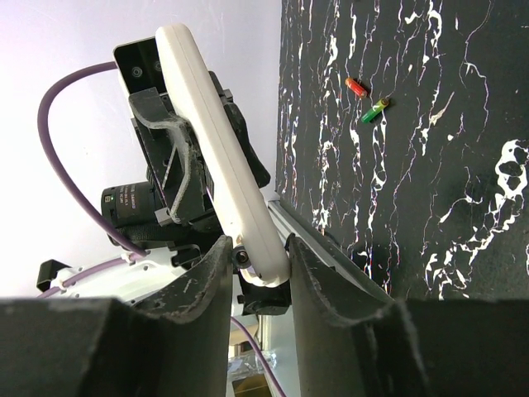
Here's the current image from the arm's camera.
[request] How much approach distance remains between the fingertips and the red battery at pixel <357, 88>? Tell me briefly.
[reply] 290 millimeters forward.
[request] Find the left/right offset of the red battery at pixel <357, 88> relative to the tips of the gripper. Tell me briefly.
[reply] Roughly 116 millimeters to the right.
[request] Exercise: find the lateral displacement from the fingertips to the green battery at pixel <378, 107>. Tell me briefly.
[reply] From here, 130 millimeters to the right.
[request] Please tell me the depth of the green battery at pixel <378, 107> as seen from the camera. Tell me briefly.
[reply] It's 370 millimeters away.
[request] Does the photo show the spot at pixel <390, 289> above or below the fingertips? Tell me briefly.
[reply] The spot at pixel <390, 289> appears below the fingertips in the photo.
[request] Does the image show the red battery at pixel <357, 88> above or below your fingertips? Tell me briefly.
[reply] The red battery at pixel <357, 88> appears above the fingertips in the image.
